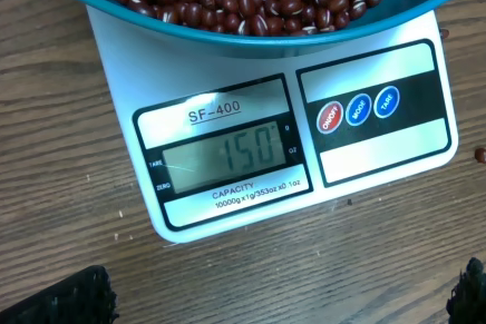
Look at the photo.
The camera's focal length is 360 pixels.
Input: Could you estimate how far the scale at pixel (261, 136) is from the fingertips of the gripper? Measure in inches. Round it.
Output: Approx. 3 inches.
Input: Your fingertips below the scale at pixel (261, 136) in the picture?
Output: Yes.
